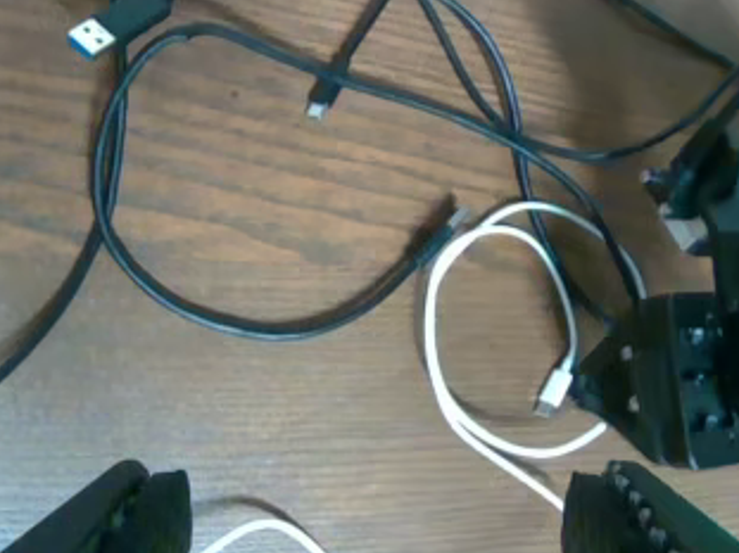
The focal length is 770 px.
Weighing point (36, 549) against point (443, 3) for camera distance, the nearer is point (36, 549).
Depth comparison of point (455, 352) and point (84, 100): the farther is point (455, 352).
The 3D distance between point (687, 487) and point (443, 3) comes to 285 mm.
